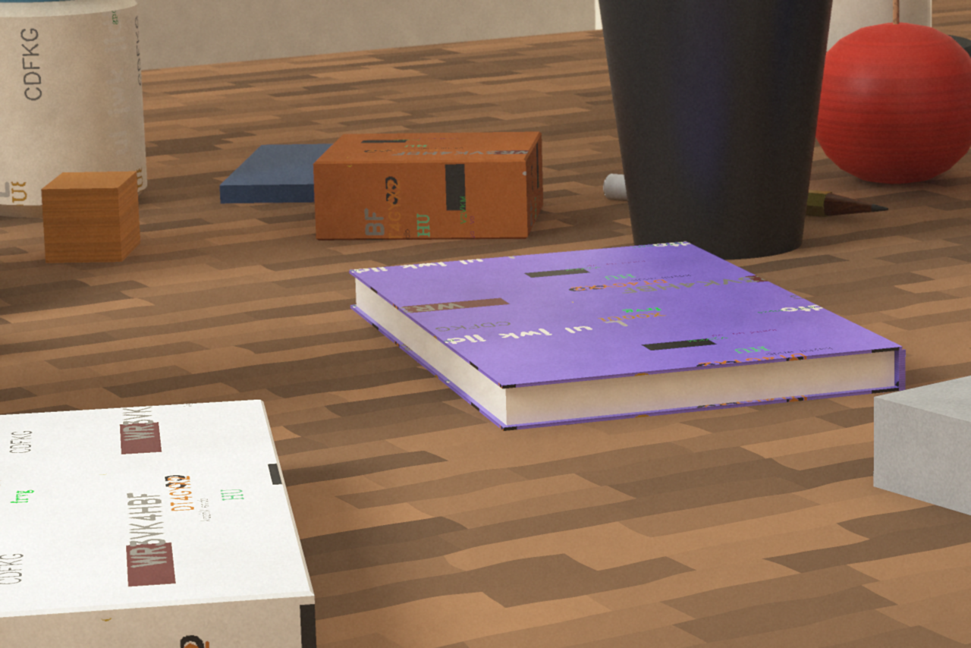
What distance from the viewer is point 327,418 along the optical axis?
77.4cm

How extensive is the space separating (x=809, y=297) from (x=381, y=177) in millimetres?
188

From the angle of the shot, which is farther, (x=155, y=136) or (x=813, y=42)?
(x=155, y=136)

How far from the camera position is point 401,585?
62.5cm

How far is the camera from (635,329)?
81.4 centimetres

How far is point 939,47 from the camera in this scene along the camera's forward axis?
1.093 meters

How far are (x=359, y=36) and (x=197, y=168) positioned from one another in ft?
15.149

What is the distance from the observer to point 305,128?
51.67 inches

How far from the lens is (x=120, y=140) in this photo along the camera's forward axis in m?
1.100

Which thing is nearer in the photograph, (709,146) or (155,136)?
(709,146)

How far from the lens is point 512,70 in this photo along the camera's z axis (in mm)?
1498

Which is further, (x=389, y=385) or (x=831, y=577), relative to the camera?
(x=389, y=385)

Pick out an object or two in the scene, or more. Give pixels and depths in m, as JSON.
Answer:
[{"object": "book", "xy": [619, 335], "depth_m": 0.807}]

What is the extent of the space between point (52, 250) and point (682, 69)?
0.770ft

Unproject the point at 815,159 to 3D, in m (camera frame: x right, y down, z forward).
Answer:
(0.139, -0.069, 1.183)

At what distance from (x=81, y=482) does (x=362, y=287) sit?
273 millimetres

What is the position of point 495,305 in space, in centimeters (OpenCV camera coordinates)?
(0.3, -0.6, 85.3)

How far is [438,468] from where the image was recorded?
0.720m
